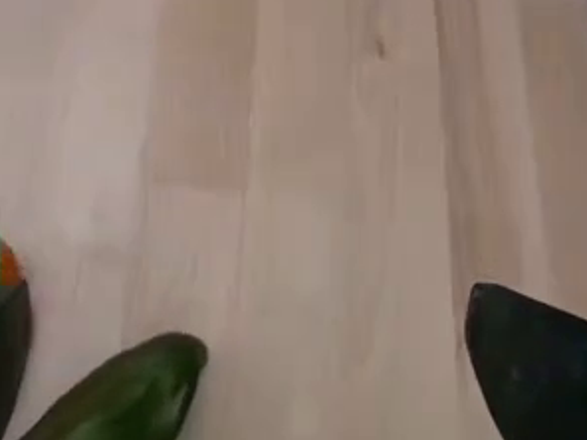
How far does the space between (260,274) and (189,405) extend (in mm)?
65

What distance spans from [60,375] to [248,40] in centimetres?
17.9

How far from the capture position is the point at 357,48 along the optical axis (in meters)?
0.33

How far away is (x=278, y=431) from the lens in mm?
254

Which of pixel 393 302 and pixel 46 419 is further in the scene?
pixel 393 302

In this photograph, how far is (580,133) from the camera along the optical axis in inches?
13.47

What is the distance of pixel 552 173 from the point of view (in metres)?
0.33

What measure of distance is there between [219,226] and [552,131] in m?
0.18

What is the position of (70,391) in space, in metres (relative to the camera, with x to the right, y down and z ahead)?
(-0.081, 0.062, 0.224)

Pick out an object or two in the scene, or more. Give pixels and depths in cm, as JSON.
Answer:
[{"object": "green cucumber", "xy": [90, 435], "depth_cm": 20.9}]

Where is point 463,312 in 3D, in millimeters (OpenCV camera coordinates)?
(71, 39, 292)

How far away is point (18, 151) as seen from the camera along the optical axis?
26.4cm

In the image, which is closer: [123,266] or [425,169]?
[123,266]

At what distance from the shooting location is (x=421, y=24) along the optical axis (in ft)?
1.12

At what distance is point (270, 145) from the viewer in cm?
29.6

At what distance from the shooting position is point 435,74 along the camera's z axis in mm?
333

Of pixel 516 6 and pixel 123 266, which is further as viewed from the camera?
pixel 516 6

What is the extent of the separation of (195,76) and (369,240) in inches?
4.34
